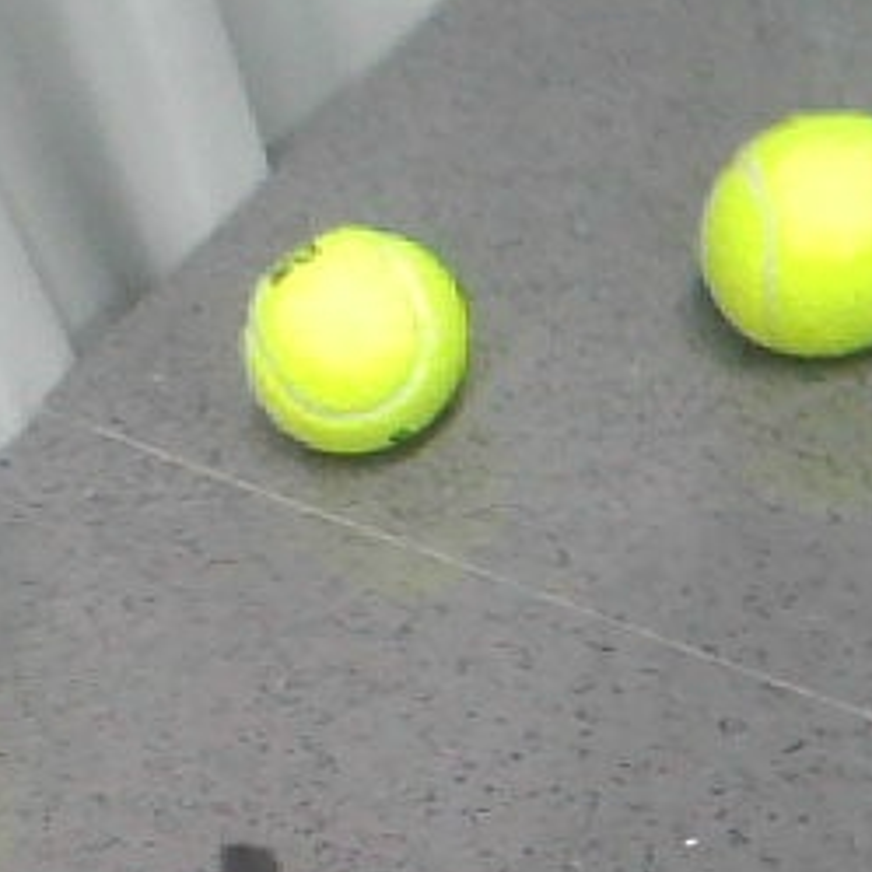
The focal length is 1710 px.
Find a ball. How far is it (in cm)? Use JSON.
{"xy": [831, 211], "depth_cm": 47.2}
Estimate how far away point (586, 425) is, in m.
0.521
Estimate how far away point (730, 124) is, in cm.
59.7
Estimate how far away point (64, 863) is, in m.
0.473
